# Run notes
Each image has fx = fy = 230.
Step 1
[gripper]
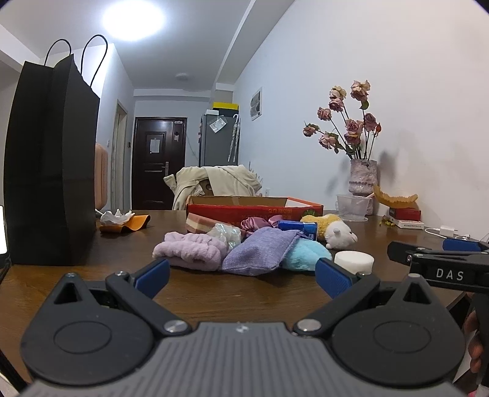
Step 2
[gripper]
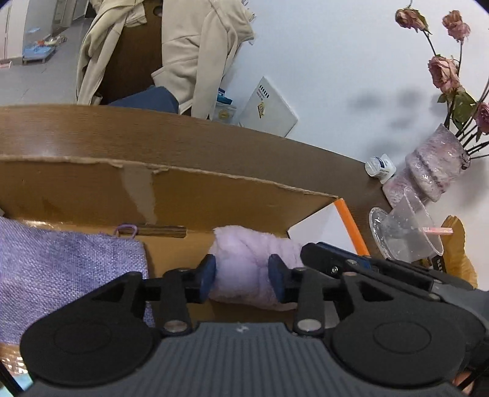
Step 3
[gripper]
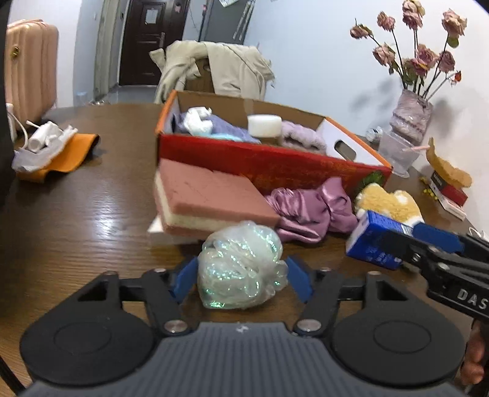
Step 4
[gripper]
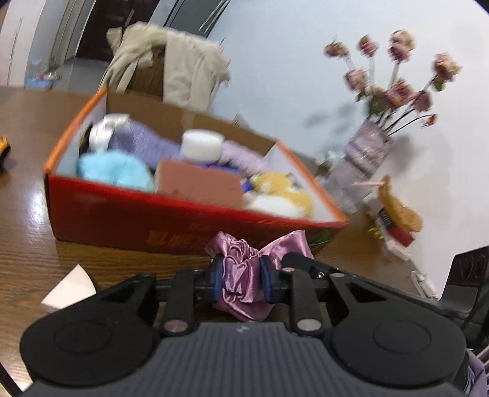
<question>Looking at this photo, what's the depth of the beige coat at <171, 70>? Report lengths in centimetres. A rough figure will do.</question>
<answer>83 centimetres</answer>
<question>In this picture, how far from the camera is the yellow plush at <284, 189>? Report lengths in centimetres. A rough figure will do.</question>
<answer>31 centimetres</answer>
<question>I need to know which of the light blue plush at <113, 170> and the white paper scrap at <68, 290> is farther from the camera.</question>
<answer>The light blue plush</answer>
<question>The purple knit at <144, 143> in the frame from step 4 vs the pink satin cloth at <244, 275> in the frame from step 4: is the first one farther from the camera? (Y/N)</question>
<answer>Y</answer>
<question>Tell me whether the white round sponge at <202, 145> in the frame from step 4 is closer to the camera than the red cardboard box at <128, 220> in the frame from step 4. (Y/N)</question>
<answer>N</answer>
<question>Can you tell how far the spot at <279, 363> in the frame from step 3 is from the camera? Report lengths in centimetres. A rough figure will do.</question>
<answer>4 centimetres</answer>
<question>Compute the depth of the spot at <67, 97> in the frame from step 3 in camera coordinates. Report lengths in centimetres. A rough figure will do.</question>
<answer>181 centimetres</answer>
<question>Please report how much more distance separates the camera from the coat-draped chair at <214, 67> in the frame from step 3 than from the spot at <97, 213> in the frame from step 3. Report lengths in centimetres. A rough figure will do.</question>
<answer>73 centimetres</answer>
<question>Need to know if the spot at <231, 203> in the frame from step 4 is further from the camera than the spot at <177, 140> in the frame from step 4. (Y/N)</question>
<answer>N</answer>
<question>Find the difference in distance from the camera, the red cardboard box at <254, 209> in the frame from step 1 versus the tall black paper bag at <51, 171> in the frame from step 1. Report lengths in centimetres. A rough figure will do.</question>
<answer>28 centimetres</answer>
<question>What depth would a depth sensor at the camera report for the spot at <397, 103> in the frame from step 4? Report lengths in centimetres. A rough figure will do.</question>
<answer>49 centimetres</answer>
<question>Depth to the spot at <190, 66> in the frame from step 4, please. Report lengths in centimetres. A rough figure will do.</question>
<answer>85 centimetres</answer>
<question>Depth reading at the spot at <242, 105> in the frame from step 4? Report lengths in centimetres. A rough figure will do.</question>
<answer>147 centimetres</answer>
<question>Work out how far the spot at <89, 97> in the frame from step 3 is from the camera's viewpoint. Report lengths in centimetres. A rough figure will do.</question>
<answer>235 centimetres</answer>
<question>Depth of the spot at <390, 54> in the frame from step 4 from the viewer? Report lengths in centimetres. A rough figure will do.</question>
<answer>42 centimetres</answer>
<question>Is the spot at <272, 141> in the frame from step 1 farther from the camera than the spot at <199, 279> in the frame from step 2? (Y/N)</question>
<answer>Y</answer>
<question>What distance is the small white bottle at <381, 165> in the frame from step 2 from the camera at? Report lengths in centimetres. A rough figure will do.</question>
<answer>49 centimetres</answer>
